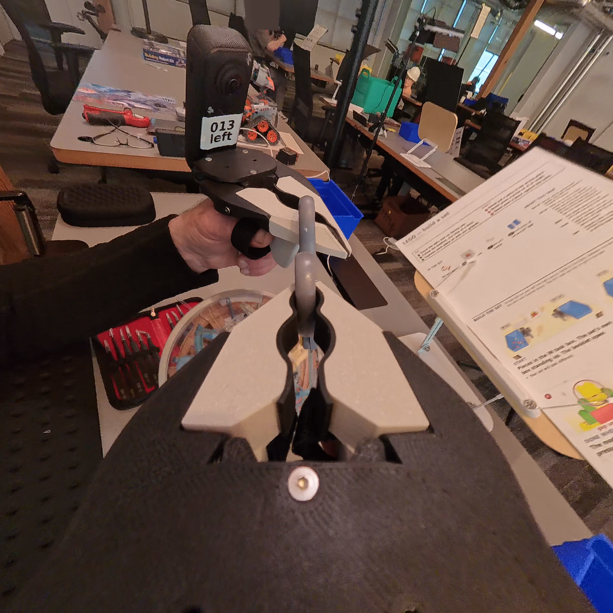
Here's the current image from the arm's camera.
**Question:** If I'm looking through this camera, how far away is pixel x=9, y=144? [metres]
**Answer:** 2.046 metres

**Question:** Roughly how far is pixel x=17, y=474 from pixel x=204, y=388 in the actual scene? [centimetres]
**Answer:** 39.2 centimetres

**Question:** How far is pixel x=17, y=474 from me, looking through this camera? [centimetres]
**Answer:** 28.3 centimetres

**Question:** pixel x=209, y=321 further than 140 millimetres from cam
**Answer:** yes

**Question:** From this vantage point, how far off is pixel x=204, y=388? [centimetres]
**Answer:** 7.3 centimetres

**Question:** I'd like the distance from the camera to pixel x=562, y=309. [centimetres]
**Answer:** 35.2 centimetres

